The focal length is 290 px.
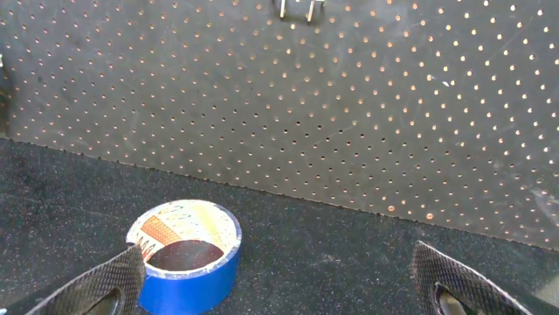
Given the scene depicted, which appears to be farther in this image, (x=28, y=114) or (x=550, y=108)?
(x=28, y=114)

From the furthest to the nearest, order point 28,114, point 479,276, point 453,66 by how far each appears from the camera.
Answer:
point 28,114
point 453,66
point 479,276

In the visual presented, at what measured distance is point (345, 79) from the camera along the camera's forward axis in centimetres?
31.4

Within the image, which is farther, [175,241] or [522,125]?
[522,125]

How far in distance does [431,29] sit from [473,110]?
0.102 metres

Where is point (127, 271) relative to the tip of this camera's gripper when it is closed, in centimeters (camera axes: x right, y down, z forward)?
(-4.6, 0.3, -1.3)

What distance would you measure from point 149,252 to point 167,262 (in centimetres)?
1.9

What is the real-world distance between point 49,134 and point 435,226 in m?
0.535

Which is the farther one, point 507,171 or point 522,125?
point 507,171

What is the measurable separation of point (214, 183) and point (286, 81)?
0.165 meters

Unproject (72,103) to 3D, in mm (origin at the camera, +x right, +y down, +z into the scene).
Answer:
(-262, -73, 364)

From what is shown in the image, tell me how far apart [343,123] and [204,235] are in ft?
0.650

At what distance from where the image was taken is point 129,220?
306mm

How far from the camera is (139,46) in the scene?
325 millimetres

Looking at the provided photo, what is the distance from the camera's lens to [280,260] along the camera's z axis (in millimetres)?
292

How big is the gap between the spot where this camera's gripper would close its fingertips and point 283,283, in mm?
191

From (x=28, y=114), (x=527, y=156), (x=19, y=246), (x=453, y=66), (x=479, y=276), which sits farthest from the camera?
(x=28, y=114)

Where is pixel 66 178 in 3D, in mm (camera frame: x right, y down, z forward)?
(-258, 23, 348)

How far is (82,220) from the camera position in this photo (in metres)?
0.296

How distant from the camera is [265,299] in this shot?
253mm

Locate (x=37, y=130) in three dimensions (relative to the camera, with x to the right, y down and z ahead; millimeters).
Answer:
(-328, -40, 387)

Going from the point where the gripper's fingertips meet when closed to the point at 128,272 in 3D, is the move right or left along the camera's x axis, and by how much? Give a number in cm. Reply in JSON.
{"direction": "left", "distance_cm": 4.6}

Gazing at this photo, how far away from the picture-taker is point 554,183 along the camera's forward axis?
336mm

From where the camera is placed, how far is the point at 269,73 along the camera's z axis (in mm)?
321

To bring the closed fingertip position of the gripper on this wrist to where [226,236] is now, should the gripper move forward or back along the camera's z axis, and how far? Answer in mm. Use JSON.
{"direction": "forward", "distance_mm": 172}

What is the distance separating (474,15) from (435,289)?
300 millimetres

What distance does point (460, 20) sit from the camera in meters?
0.279
